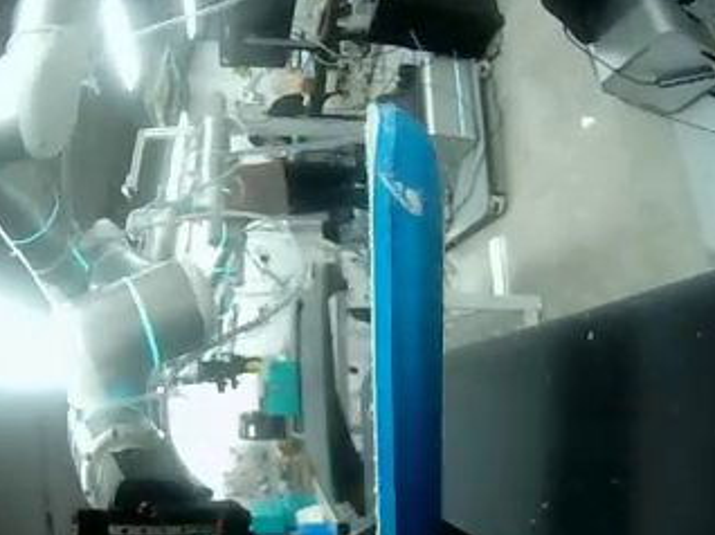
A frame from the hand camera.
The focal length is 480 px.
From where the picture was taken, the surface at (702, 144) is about 74.9 cm away.
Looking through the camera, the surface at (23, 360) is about 223.4 cm away.
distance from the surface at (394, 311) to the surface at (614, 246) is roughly 122.8 cm
